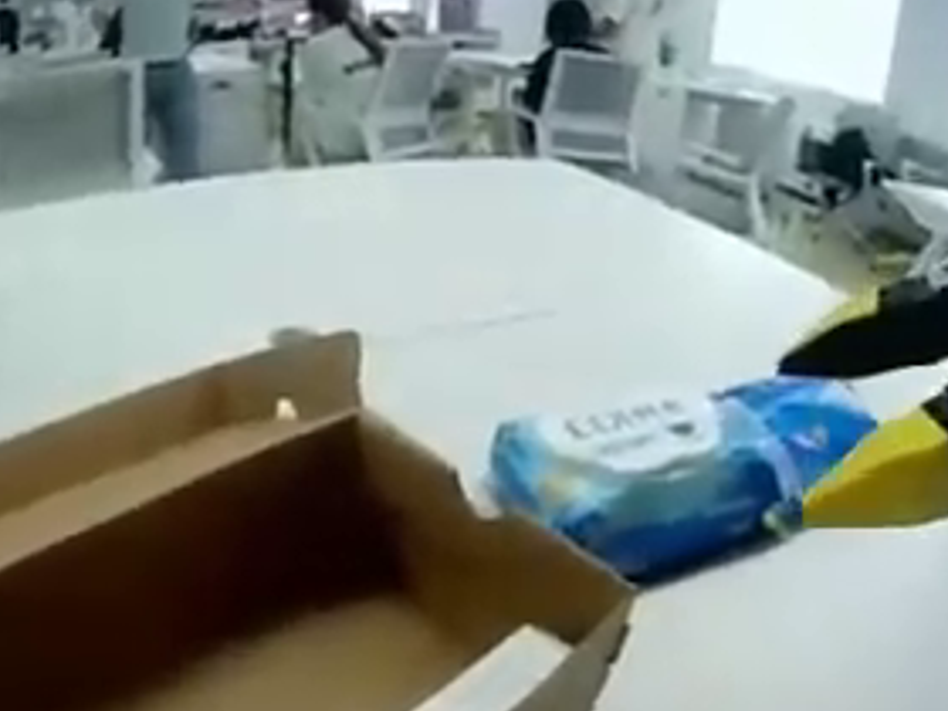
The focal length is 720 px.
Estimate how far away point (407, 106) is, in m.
2.785
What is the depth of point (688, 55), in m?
4.948
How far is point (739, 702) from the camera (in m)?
0.306
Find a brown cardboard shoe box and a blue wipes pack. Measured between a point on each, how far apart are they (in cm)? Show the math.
Brown cardboard shoe box: pixel (218, 560), depth ≈ 29.5 cm
Blue wipes pack: pixel (672, 482), depth ≈ 35.1 cm
Gap in the image plane ≈ 21.5 cm
Depth gap = 35.1 − 29.5 = 5.6 cm
Straight-line distance = √(gap in the image plane² + depth gap²) = √(21.5² + 5.6²) = 22.2 cm
